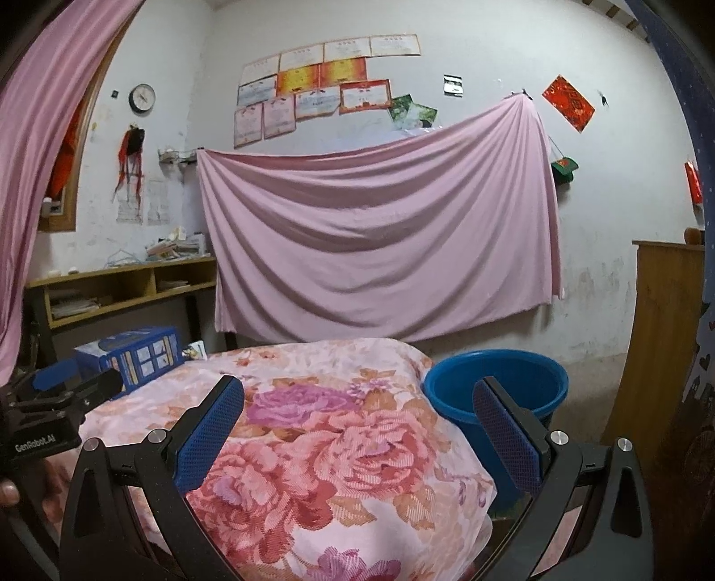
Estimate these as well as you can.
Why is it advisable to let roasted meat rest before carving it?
Resting allows the juices to redistribute, so that less liquid is lost when the meat is carved.
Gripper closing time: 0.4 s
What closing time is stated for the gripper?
0.4 s
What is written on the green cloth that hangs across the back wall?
The hanging cloth is pink, with no visible writing.
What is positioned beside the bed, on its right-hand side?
A large blue tub stands next to the bed on its right-hand side.
What's the length of the vector from the spot at pixel <442, 317> to the blue bucket at <525, 381> (m)? Roughly is fine. Leave out the unit.
0.8
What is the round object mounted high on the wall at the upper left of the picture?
It is a wall clock with a dark rim.
